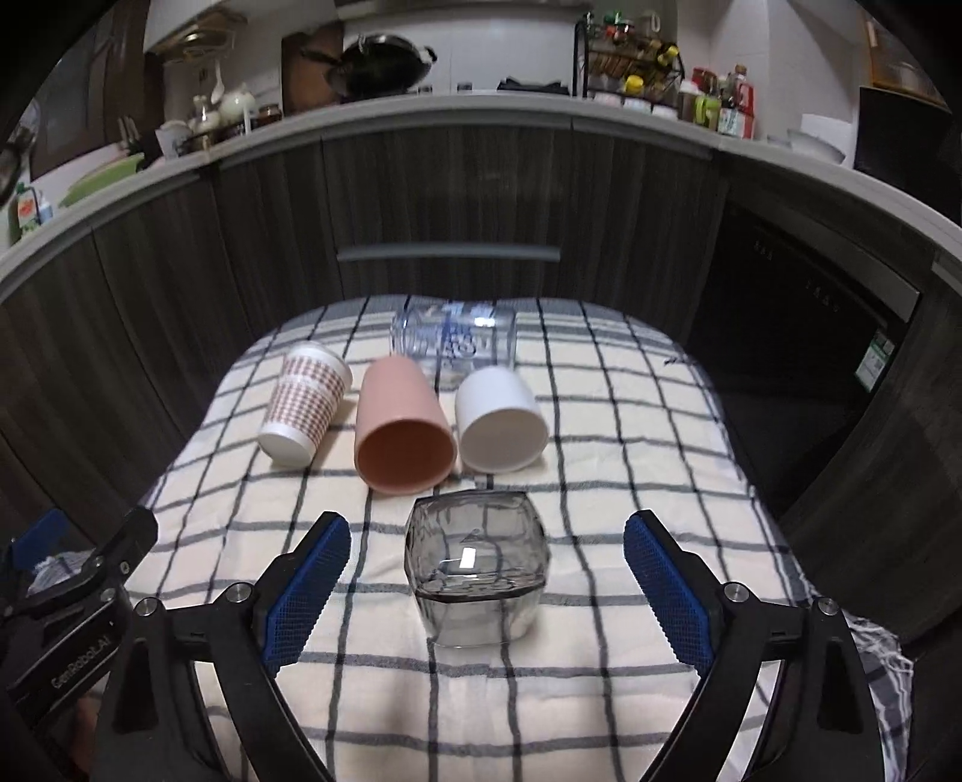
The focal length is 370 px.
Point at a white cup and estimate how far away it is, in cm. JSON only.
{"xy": [502, 430], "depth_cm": 26.5}
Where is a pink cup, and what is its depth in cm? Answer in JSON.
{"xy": [406, 449], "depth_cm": 28.0}
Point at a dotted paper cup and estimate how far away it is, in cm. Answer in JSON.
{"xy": [315, 378], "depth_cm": 29.0}
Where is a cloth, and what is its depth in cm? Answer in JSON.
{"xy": [582, 699], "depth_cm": 16.5}
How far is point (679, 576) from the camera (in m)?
0.074
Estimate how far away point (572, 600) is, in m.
0.215
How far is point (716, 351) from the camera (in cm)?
79.8
